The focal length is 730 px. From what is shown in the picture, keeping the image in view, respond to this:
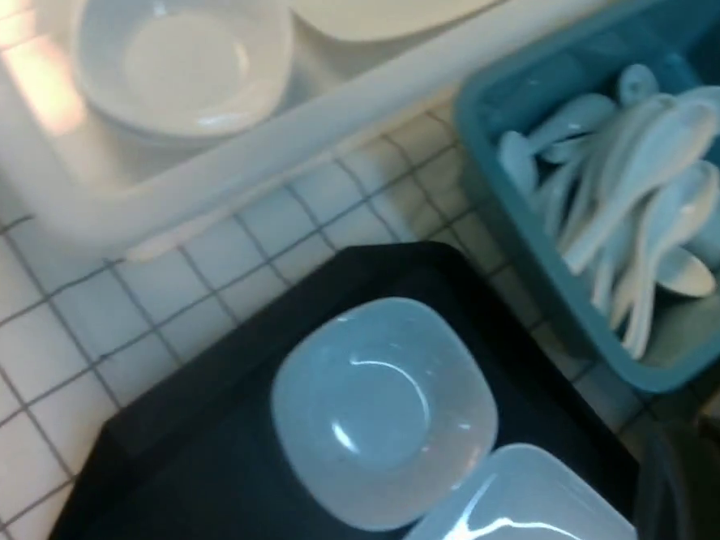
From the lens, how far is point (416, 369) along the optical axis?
0.455m

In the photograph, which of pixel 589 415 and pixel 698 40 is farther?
pixel 698 40

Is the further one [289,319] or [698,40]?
[698,40]

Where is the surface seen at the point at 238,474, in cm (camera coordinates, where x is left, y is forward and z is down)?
(6.9, 42.5, 11.7)

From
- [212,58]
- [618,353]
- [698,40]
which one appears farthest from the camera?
[698,40]

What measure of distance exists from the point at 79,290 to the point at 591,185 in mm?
330

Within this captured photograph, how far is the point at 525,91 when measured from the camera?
1.599ft

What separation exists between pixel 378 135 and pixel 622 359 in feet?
0.729

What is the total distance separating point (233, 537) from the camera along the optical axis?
415 mm

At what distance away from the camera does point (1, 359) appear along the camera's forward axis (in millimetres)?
423

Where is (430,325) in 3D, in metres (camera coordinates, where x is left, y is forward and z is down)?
(-0.044, 0.455, 0.035)

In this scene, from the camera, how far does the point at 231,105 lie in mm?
462

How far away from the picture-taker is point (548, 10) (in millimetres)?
398

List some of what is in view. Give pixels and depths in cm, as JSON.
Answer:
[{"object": "plate", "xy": [519, 513], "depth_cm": 44.9}, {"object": "dish", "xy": [383, 409], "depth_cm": 44.9}]

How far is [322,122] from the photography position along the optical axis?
1.146 feet

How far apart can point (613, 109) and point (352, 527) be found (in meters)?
0.345

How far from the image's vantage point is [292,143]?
13.50 inches

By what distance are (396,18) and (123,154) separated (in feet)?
0.676
